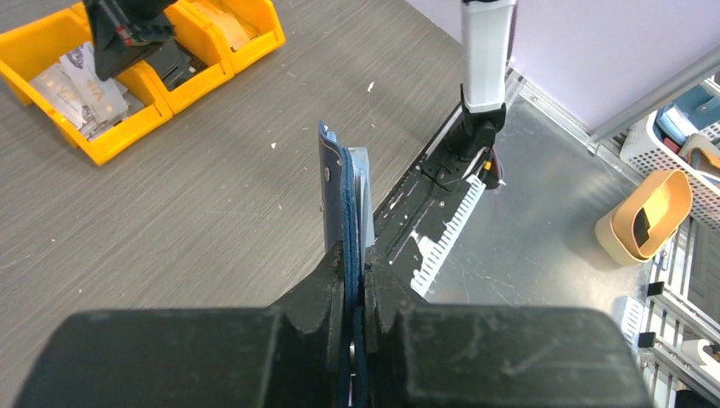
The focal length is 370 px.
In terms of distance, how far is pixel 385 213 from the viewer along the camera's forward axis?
59.4 cm

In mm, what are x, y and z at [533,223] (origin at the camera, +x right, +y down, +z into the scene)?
(324, 33, 682)

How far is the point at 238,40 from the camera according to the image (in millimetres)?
622

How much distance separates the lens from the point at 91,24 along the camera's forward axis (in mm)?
411

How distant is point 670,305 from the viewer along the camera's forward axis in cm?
68.6

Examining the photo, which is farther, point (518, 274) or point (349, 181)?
point (518, 274)

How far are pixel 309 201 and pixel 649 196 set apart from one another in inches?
24.05

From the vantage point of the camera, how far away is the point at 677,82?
674mm

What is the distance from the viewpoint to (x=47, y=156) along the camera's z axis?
1.554 ft

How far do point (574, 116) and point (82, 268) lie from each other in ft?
3.148

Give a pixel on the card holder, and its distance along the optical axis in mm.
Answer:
(344, 195), 114 mm

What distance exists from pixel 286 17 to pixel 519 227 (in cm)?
59.1

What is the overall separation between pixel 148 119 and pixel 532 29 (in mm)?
745

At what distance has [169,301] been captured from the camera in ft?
1.480

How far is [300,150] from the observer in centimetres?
59.4

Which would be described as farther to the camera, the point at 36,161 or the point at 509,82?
the point at 509,82

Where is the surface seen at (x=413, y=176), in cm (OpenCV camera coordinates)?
(9.4, -5.2, 64.1)
